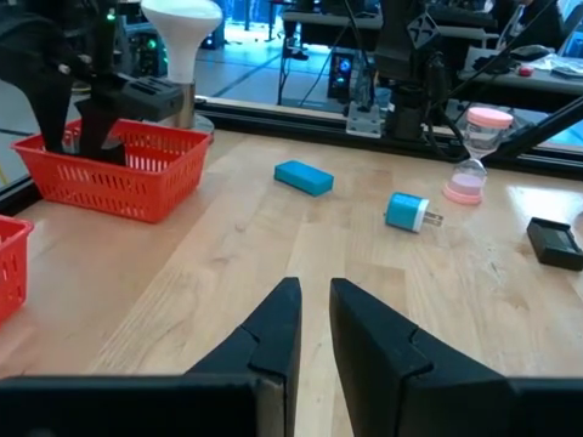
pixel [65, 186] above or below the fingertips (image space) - Above.
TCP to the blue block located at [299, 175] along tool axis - 32.9 cm.
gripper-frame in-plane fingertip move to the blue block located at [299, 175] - 1.4 cm to the right / 4.4 cm down.
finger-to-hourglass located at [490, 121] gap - 37.2 cm.
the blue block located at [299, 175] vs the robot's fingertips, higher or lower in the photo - Higher.
